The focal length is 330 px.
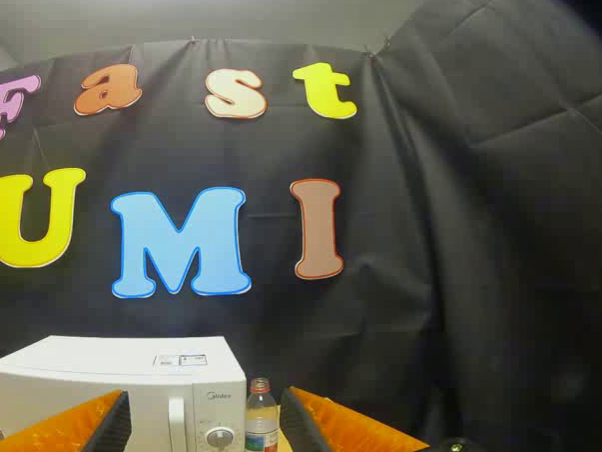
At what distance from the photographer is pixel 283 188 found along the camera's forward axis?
2.771ft

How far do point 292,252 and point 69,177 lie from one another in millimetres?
636

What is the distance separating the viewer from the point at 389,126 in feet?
3.068

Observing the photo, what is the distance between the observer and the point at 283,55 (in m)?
0.961

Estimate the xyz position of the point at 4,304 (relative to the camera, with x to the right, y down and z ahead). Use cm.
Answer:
(-74.6, 21.5, 55.9)

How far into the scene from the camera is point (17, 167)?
0.663 m

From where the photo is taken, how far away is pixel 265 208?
82.2cm

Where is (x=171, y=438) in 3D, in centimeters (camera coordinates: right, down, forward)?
(-14.9, 31.5, 31.3)

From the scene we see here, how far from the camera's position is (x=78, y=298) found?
64.3 centimetres

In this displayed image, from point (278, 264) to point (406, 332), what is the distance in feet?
1.300

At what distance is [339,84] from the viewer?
3.180 ft

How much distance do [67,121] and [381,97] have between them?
96.7cm

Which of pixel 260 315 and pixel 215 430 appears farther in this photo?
pixel 260 315

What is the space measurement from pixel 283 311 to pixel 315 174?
1.365 feet

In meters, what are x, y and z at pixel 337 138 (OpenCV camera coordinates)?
(0.118, -0.287, 0.916)

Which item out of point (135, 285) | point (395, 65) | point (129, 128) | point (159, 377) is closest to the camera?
point (159, 377)

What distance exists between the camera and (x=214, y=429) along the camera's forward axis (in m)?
0.344

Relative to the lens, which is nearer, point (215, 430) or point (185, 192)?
point (215, 430)

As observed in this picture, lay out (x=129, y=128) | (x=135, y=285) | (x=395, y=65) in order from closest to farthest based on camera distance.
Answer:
(x=135, y=285) → (x=129, y=128) → (x=395, y=65)

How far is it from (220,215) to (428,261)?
0.559m

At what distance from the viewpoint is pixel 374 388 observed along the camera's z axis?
76.3 centimetres

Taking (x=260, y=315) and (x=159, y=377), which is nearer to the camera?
(x=159, y=377)

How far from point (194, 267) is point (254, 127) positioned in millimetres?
466
